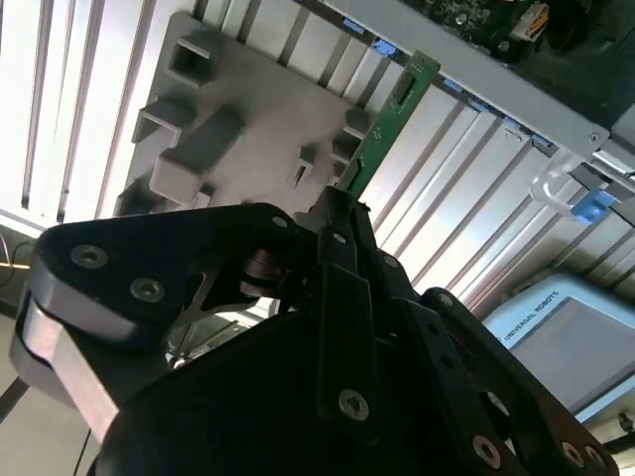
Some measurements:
The distance from the camera to the spot at pixel (44, 248) is 71 mm.
The camera is separated from the spot at pixel (190, 69) by 319 mm.
The spot at pixel (435, 202) has a depth from the camera of 406 mm.
Measured in 3D, the distance from the spot at pixel (232, 28) to the spot at pixel (435, 202) is 252 mm.
Comparing the spot at pixel (15, 287) with the spot at pixel (233, 27), the object at greater depth is the spot at pixel (15, 287).
The direct distance between the spot at pixel (190, 69) and the spot at pixel (77, 440) works out to 1682 mm.
Measured from the camera, the closer of the spot at pixel (77, 440) and the spot at pixel (232, 28) is the spot at pixel (232, 28).
The direct distance between the spot at pixel (233, 27) and the spot at pixel (44, 248) works out to 316 mm.
